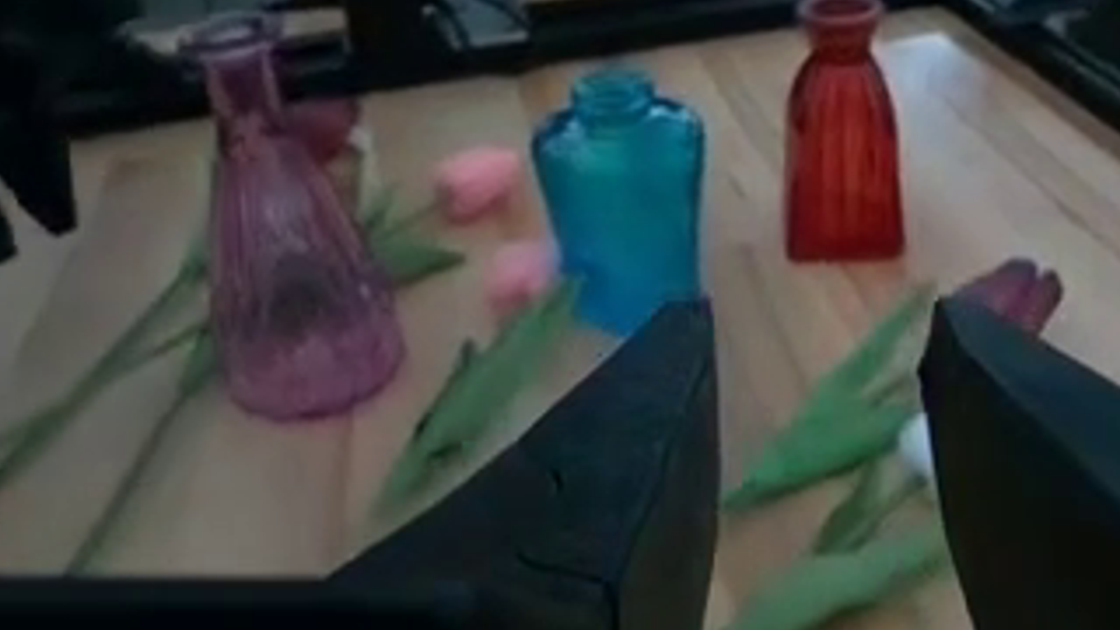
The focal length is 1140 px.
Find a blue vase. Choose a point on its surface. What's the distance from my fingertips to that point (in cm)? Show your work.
Where the fingertips would meet: at (835, 346), depth ≈ 10.9 cm
Blue vase: at (624, 134), depth ≈ 43.1 cm
Forward = object depth - fingertip depth = 43.1 - 10.9 = 32.2 cm
Right of the fingertips ≈ -4.9 cm
Down from the fingertips ≈ -2.5 cm
Distance = √(forward² + right² + down²) = √(32.2² + (-4.9)² + (-2.5)²) = 32.7 cm
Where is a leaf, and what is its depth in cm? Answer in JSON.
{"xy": [834, 586], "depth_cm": 32.3}
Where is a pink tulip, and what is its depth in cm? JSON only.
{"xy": [477, 180], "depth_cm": 55.9}
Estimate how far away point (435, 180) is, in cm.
57.0
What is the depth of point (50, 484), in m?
0.397
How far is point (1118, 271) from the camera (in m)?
0.476
